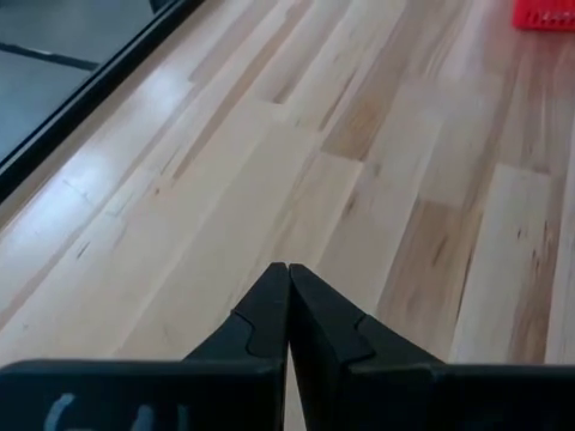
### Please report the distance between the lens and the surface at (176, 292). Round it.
0.26 meters

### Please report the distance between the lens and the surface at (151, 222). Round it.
0.29 meters

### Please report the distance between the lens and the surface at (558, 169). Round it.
0.29 meters

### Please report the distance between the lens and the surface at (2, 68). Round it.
2.23 meters

